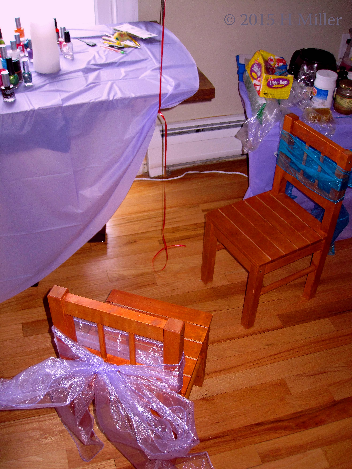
* **estimated depth of the clear plastic bag located at (278, 112):** 2.26 m
* **the clear plastic bag located at (278, 112) - width:** 0.29 m
* **breadth of the white pillar candle:** 0.08 m
* **breadth of the yellow packaging:** 0.13 m
* **larger item between the white pillar candle and the yellow packaging:** the yellow packaging
* **the white pillar candle camera range:** 2.03 m
* **the paper on table distance from lens:** 2.27 m
* **nearer item, the yellow packaging vs the white electrical cord:** the yellow packaging
